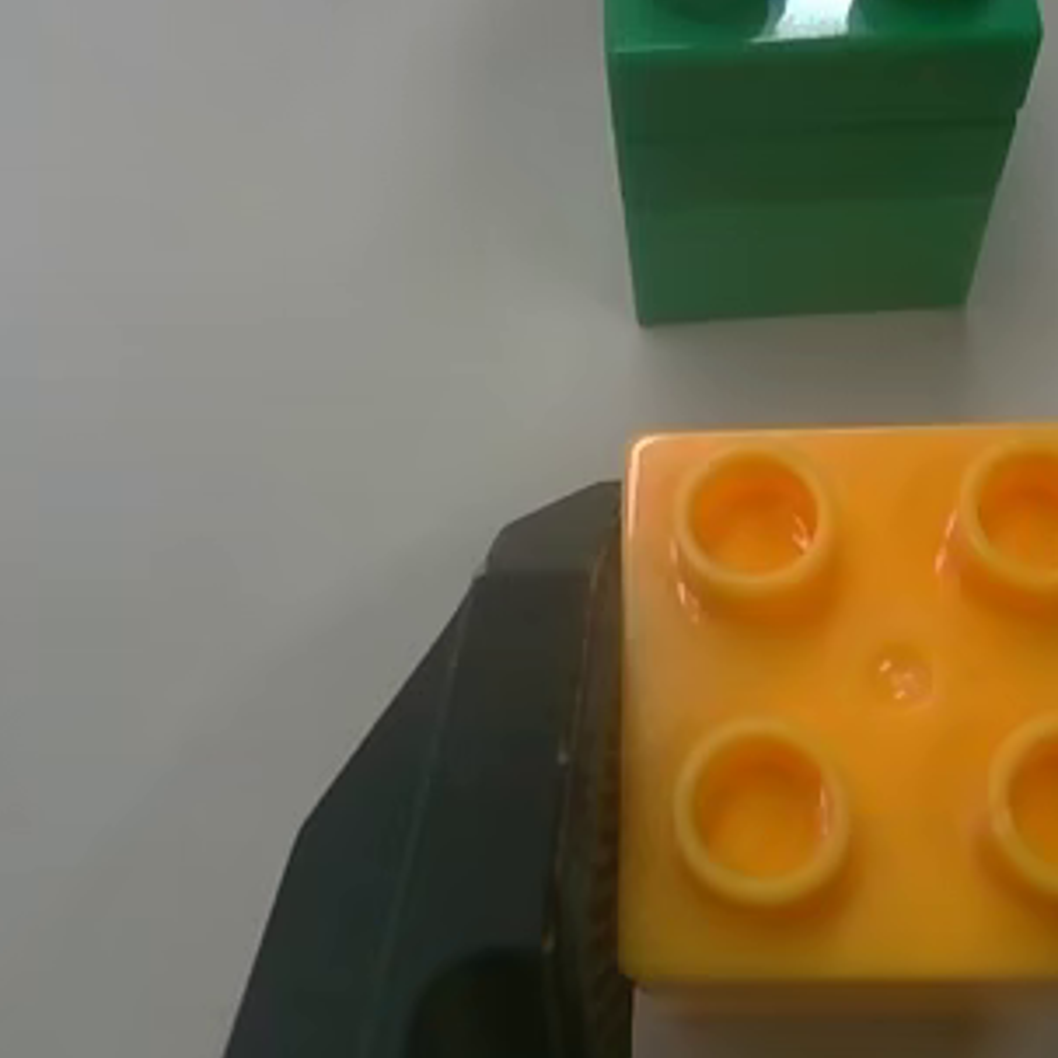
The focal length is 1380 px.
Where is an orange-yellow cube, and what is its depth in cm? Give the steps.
Pixel: (913, 703)
Edges: (905, 426), (919, 985)
Size in pixels = √((919 − 905)² + (985 − 426)²) = 559 px
Real size ≈ 3.3 cm
Depth = focal length × real size / size in pixels = 1380 × 3.3 / 559 = 8.1 cm
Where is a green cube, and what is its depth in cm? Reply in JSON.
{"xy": [818, 26], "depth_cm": 9.6}
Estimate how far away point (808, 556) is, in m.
0.08
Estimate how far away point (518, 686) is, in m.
0.07
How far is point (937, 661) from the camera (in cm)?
8.0
